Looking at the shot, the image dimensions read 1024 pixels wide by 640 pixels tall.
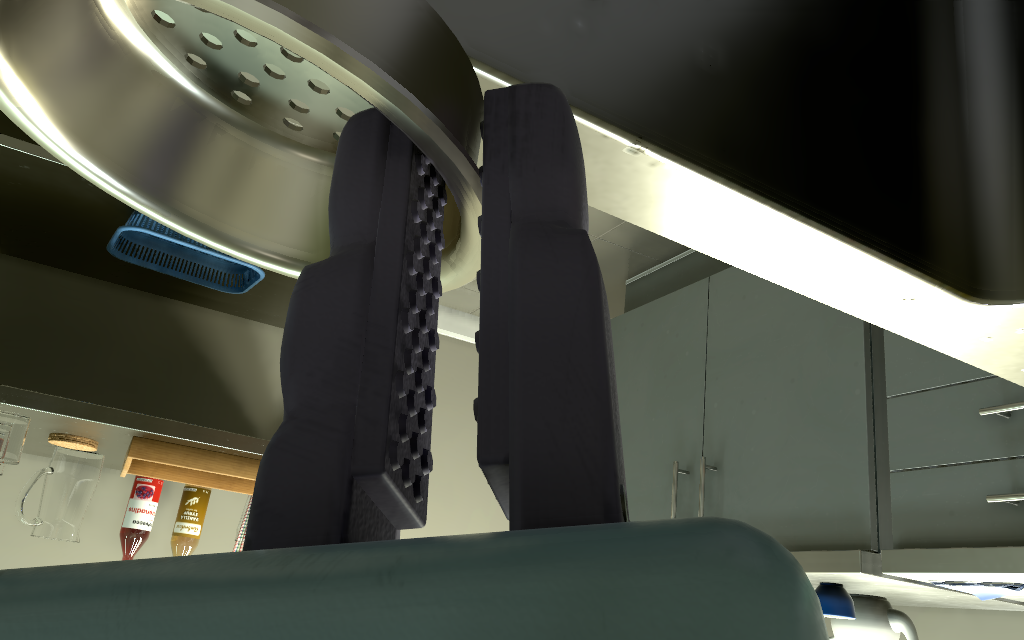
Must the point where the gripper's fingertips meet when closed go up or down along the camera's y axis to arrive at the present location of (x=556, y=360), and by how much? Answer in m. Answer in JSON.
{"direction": "down", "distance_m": 0.030}

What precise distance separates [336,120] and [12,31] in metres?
0.048

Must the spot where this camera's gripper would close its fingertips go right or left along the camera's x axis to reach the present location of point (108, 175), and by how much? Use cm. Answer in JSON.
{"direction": "left", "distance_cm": 6.5}

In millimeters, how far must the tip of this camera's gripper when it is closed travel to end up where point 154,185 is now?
66

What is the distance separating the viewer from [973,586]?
4.445ft

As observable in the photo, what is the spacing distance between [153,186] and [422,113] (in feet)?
0.240

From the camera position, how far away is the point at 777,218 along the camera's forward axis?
0.301 meters

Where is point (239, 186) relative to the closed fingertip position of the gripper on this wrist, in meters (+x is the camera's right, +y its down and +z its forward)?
(-0.047, 0.002, 0.035)

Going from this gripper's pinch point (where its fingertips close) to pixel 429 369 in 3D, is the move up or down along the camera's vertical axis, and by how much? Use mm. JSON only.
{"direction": "down", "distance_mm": 32}

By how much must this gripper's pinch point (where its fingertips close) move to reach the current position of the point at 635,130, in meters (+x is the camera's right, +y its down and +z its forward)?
(0.043, -0.036, 0.151)

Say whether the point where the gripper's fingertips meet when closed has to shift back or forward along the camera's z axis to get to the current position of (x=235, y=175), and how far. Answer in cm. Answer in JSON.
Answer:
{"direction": "forward", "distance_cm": 3.5}

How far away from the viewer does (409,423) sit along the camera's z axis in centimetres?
8.7

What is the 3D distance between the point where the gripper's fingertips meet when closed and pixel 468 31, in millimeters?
138

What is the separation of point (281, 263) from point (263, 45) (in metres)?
0.041

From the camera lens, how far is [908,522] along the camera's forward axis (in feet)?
4.551

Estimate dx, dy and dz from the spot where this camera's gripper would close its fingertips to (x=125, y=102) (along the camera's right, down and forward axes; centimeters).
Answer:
(-6.2, -1.0, 2.1)

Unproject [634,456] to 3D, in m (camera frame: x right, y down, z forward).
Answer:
(0.317, 0.353, 2.116)

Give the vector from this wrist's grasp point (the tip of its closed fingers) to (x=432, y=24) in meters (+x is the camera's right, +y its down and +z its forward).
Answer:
(-0.007, -0.012, -0.011)

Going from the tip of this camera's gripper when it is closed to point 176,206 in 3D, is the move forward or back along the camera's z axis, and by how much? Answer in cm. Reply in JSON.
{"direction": "forward", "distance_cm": 3.0}

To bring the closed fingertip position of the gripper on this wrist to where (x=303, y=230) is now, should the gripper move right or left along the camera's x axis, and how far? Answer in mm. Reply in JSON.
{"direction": "left", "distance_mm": 36}
